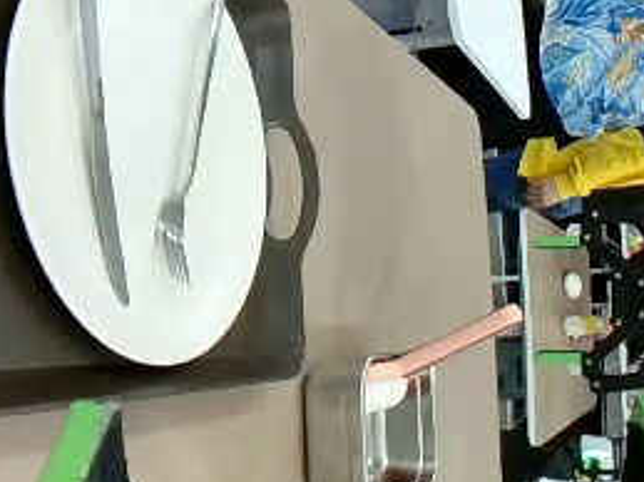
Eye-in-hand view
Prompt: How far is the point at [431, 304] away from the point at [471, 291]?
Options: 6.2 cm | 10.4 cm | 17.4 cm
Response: 17.4 cm

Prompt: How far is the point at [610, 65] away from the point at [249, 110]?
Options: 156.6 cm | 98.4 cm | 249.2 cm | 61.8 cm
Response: 156.6 cm

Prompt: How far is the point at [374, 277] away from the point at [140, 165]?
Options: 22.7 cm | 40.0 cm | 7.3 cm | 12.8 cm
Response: 40.0 cm

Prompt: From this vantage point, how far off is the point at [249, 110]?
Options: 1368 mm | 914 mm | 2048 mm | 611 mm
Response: 611 mm

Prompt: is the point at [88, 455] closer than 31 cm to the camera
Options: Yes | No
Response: Yes

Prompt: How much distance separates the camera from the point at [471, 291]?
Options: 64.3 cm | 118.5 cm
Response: 118.5 cm

